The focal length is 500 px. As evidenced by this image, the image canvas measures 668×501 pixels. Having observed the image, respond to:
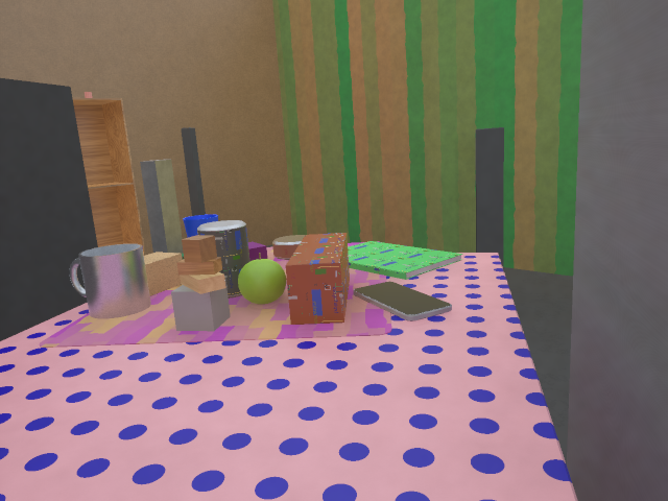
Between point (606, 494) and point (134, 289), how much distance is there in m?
0.744

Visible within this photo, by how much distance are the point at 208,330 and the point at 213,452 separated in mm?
264

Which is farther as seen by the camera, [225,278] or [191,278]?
[225,278]

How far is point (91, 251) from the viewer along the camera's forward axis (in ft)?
2.420

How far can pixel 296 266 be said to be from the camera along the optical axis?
1.995 feet

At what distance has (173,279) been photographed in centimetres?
83.9

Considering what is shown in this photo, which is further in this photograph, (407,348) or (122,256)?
(122,256)

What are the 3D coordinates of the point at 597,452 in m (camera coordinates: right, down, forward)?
(0.408, 0.313, 0.770)

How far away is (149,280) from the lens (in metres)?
0.793

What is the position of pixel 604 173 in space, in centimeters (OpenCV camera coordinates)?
(38.7, -11.0, 71.1)

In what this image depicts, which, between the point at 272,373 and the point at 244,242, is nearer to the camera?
the point at 272,373

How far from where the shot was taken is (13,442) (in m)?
0.407

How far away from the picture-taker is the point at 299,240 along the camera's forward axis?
3.243 ft

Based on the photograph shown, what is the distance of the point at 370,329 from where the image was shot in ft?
1.947

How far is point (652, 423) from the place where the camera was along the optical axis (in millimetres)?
543

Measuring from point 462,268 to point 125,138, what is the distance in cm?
136.8

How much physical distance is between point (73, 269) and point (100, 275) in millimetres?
87
